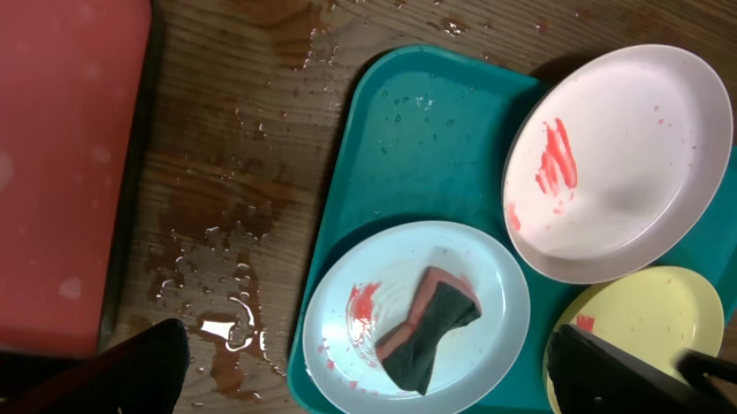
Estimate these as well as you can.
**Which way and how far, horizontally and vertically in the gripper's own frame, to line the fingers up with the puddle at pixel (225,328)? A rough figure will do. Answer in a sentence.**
The alignment correction needed for the puddle at pixel (225,328) in the gripper frame is 0.11 m to the left and 0.14 m down.

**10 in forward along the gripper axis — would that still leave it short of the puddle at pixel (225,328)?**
nope

